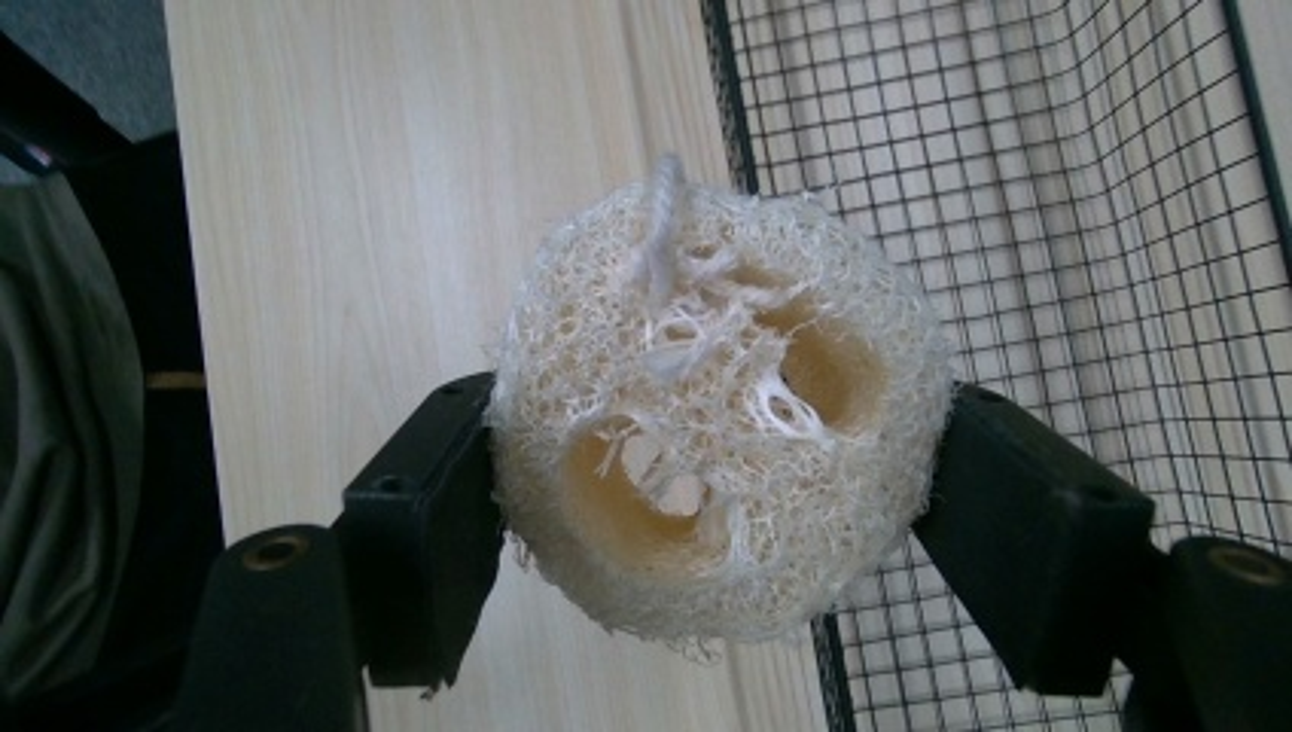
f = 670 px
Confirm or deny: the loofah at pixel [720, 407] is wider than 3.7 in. No.
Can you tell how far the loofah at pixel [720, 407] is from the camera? 7.1 cm.
